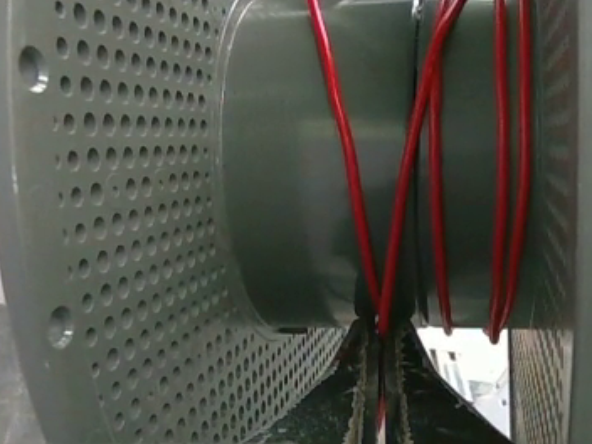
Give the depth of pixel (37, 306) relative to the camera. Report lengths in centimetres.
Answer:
11.0 cm or so.
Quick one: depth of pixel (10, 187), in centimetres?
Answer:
Close to 10.7 cm.
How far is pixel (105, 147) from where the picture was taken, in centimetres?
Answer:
Close to 12.6 cm.
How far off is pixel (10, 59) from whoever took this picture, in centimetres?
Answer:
It's 10.4 cm away.
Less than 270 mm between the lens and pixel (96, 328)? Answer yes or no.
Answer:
Yes
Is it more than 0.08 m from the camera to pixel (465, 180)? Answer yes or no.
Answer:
Yes
